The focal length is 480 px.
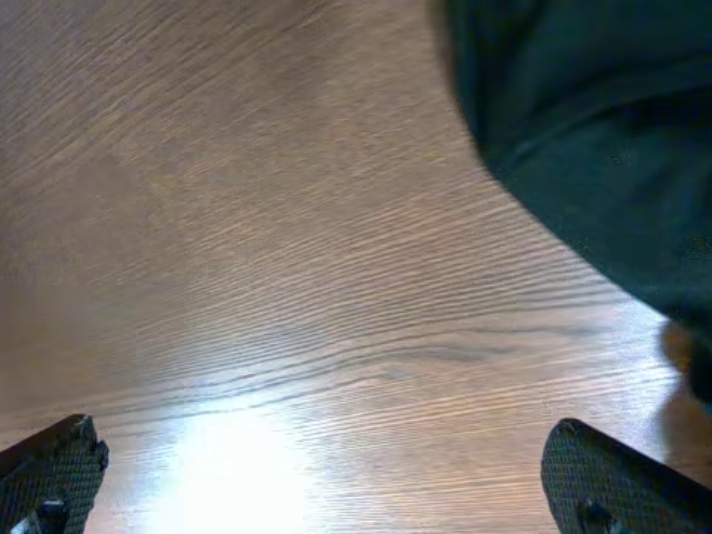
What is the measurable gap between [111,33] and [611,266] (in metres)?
0.246

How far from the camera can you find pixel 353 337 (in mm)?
249

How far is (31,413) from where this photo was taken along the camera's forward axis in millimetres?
357

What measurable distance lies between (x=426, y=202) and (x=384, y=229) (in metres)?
0.023

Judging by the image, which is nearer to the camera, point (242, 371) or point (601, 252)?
point (601, 252)

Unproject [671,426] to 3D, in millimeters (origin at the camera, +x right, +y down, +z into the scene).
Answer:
(139, 70, 221)

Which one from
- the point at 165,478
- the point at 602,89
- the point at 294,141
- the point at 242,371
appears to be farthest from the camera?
the point at 165,478

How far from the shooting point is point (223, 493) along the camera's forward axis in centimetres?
32.6

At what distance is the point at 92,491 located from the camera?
9.0cm

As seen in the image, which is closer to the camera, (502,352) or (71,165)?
(502,352)

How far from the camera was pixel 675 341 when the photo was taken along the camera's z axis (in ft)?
0.678

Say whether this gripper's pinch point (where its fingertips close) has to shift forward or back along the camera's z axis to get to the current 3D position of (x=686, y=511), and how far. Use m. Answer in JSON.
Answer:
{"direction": "back", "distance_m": 0.031}

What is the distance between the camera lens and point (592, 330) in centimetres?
21.4

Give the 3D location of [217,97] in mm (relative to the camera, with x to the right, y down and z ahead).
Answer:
(-65, -80, 222)

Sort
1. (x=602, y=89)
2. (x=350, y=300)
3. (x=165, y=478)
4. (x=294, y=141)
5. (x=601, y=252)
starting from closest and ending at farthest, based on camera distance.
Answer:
(x=602, y=89) → (x=601, y=252) → (x=294, y=141) → (x=350, y=300) → (x=165, y=478)

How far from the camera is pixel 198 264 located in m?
0.260

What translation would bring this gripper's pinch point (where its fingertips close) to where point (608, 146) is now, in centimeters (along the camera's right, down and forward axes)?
(9.0, -7.4, 6.9)

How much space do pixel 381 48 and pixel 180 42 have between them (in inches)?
3.77

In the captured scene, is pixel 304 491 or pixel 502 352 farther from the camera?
pixel 304 491

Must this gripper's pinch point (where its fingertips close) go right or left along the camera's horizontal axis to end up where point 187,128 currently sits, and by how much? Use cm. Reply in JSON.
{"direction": "left", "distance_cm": 7.6}

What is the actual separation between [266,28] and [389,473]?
9.43 inches

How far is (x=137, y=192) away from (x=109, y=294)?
75 millimetres

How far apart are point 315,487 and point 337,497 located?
1.5cm

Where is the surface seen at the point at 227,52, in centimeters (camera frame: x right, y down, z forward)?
(-5.8, -9.7, 21.3)

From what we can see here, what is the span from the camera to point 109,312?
0.293m

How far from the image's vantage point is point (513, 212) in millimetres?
205

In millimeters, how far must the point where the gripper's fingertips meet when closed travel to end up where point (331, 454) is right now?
204
